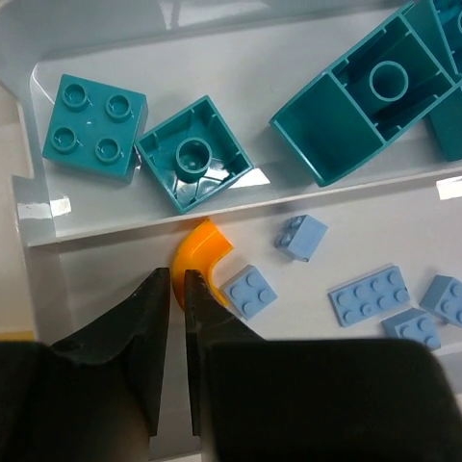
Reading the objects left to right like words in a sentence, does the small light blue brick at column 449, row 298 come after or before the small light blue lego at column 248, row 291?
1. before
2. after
2.
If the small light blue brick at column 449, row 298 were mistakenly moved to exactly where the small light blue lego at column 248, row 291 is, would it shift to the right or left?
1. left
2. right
1.
